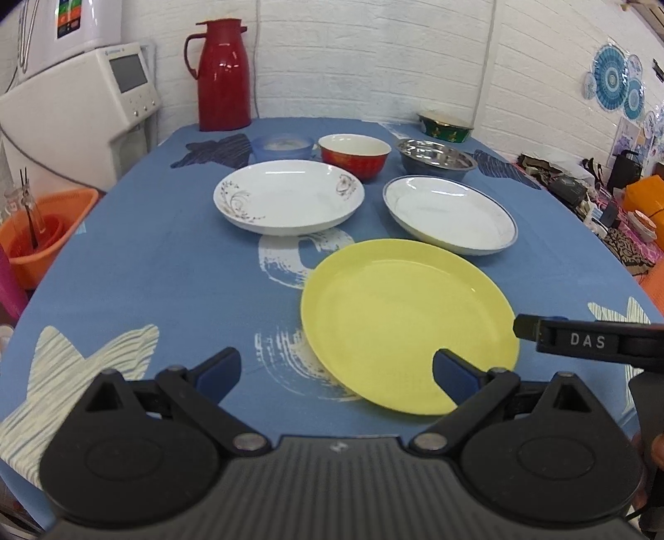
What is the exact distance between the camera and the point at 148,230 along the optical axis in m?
0.323

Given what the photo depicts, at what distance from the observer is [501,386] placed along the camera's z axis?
3.14 inches

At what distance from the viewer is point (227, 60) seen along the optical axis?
56.8cm

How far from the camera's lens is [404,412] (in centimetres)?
18.1

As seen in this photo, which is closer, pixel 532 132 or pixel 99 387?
pixel 99 387

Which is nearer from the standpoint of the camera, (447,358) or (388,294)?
(447,358)

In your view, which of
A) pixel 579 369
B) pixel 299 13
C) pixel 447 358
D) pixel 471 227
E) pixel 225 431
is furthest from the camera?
pixel 299 13

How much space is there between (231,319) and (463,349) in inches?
7.56

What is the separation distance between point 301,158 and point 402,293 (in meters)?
0.283

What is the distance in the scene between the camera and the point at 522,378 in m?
0.221

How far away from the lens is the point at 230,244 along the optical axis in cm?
31.6

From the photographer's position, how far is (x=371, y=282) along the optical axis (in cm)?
28.7

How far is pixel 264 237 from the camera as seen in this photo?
12.97 inches

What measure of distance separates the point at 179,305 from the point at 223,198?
0.157 metres

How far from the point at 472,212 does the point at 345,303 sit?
0.831ft

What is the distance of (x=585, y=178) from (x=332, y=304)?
3.851ft

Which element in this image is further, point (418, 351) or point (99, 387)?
point (418, 351)

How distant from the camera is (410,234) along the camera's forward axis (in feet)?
1.167

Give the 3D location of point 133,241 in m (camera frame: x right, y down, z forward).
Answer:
(-0.249, -0.042, 0.306)

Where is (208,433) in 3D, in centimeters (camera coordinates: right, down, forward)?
(-3.1, 3.6, 6.0)

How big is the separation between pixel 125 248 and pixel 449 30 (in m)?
0.956

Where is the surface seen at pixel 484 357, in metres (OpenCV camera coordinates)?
(0.116, 0.066, 0.230)

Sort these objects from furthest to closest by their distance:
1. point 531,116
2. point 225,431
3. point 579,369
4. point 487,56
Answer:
1. point 531,116
2. point 487,56
3. point 579,369
4. point 225,431
